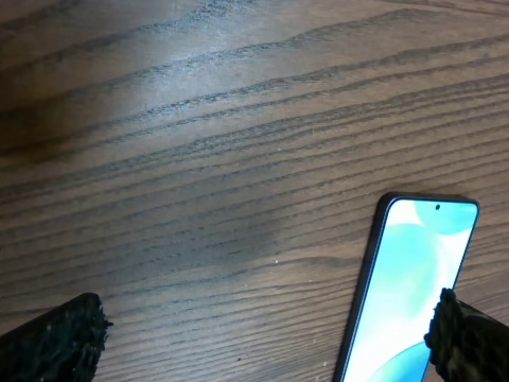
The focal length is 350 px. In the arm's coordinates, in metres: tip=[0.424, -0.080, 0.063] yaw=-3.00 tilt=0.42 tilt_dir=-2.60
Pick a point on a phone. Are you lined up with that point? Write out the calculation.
Phone: pixel (424, 223)
Where the gripper would land: (211, 223)
Error right in the image ≈ 0.123 m
Error up in the image ≈ -0.016 m
Image right, in the arm's axes = (cos(yaw), sin(yaw)) = (cos(-3.00), sin(-3.00)) = (-0.990, -0.141)
Image up, in the arm's axes = (-sin(yaw), cos(yaw)) = (0.141, -0.990)
Move = error right × image right + error up × image up = 0.123 × (-0.990, -0.141) + (-0.016) × (0.141, -0.990) = (-0.124, -0.002) m
Goal = tip + move = (0.424, -0.080) + (-0.124, -0.002) = (0.300, -0.082) m
Length of the move = √((-0.124)² + (-0.002)²) = 0.124 m
Lined up (within 0.02 m)? 0.124 ≥ 0.02, so no
